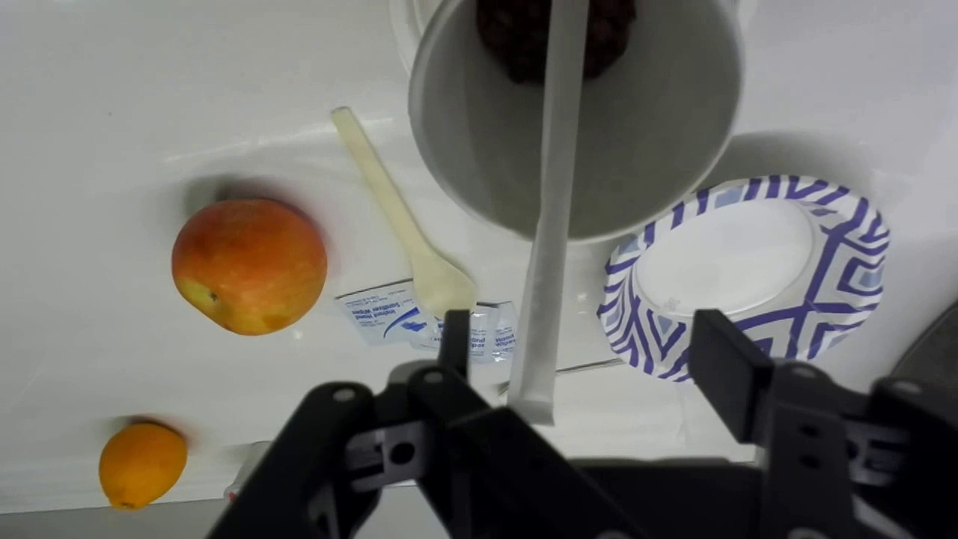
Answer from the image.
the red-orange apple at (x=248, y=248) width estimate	0.074 meters.
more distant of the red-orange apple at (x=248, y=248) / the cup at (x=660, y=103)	The red-orange apple.
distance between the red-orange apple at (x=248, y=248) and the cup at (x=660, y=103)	0.198 meters.
